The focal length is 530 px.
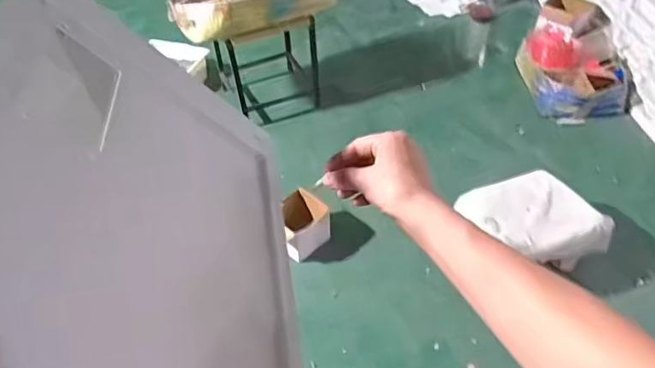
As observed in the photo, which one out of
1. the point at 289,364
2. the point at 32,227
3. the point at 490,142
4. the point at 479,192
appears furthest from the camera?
the point at 490,142

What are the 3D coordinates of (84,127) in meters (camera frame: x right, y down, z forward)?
(-0.190, -0.044, 0.394)

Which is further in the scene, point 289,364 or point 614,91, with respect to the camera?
point 614,91

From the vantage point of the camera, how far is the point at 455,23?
2.509 m

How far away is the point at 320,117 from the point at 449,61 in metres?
0.885

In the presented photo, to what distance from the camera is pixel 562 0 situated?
2.053m

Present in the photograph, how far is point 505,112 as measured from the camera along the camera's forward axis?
1.935 meters

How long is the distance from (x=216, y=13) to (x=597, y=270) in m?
1.299

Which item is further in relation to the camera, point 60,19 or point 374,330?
point 374,330

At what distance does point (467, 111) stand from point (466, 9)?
2.565 feet

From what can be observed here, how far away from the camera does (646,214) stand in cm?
161.0

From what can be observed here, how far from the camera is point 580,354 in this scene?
11.72 inches

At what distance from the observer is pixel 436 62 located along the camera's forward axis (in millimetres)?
2548

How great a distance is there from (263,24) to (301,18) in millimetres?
128

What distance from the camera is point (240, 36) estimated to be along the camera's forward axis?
1.688 metres

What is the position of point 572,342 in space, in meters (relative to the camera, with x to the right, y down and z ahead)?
(0.135, 0.089, 0.304)

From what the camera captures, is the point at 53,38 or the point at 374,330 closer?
the point at 53,38

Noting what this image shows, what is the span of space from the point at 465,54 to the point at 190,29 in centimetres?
144.9

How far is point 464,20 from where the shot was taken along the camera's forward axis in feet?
8.218

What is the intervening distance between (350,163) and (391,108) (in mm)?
1486

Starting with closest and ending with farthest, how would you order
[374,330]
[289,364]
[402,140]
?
[289,364] → [402,140] → [374,330]

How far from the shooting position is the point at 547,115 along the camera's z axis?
1.883 meters

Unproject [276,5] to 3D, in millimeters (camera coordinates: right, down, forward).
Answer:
(-164, -562, 1655)
